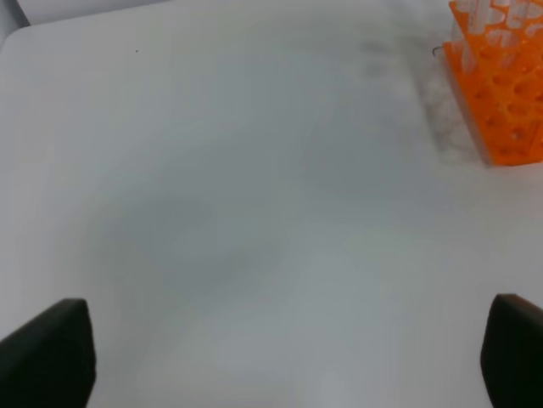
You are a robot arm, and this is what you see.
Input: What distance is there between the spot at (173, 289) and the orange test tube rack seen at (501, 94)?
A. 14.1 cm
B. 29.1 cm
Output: B
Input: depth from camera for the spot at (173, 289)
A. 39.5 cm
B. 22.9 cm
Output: A
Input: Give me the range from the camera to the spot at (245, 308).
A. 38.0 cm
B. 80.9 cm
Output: A
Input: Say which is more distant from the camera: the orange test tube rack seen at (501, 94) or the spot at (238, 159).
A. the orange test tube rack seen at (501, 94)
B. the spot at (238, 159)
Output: B
